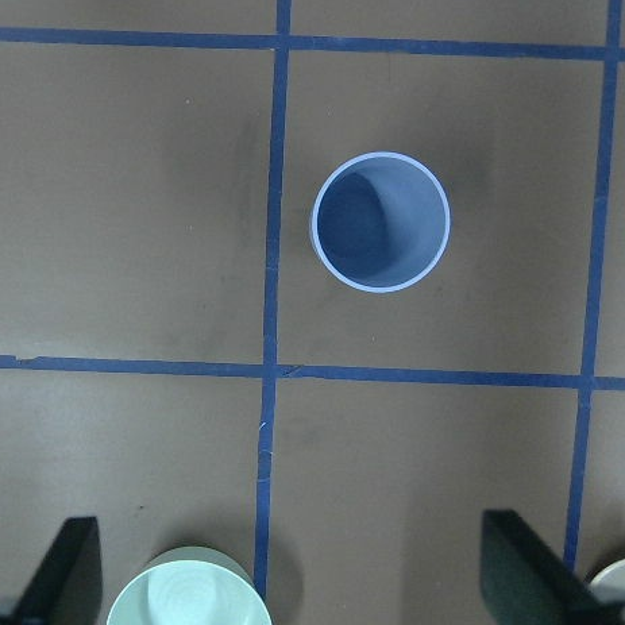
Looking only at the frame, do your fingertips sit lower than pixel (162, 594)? no
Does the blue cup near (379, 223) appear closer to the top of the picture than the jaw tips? yes
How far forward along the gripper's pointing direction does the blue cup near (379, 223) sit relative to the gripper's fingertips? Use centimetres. ~30.1 cm
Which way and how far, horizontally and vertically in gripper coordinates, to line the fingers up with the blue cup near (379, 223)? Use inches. 3.5 in to the right, 3.4 in up
